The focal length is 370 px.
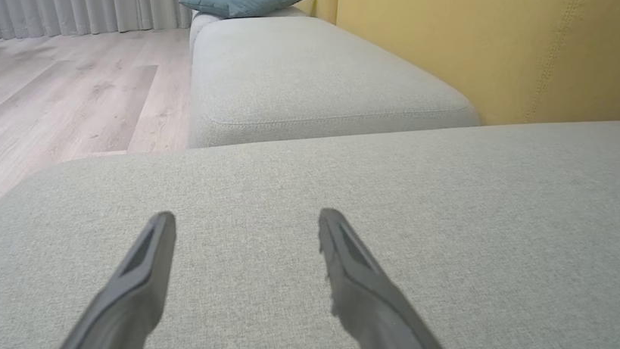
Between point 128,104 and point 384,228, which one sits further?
point 128,104

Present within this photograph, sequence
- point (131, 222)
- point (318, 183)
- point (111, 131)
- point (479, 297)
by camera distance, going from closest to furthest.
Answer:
point (479, 297)
point (131, 222)
point (318, 183)
point (111, 131)

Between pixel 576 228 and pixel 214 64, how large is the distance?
2.648 ft

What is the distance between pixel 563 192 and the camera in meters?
0.401

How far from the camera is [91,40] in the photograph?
299.5cm

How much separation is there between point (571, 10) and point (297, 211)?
0.611m

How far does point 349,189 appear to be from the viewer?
388 millimetres

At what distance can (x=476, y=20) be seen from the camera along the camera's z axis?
84.0 centimetres

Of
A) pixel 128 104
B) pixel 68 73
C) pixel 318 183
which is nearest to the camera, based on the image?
pixel 318 183

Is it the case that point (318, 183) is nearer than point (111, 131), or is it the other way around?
point (318, 183)

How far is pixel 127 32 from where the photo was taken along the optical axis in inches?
128.16

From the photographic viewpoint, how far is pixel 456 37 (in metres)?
0.902

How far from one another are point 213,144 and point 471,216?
0.453 metres

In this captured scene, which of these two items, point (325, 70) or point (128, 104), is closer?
point (325, 70)

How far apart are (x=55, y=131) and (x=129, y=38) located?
2056 mm

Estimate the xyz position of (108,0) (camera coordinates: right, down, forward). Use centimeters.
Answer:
(-185.1, -162.9, 320.2)

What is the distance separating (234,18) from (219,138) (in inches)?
44.14

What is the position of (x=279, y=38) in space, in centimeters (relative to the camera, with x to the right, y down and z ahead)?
(-9.2, -40.7, 112.0)

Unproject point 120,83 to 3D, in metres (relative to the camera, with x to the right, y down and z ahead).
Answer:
(-1.035, -0.506, 1.912)

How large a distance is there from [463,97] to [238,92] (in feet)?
1.503

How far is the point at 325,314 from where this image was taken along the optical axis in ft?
0.839

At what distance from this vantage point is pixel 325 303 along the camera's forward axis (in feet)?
0.863

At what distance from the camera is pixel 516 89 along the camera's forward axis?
0.762 m
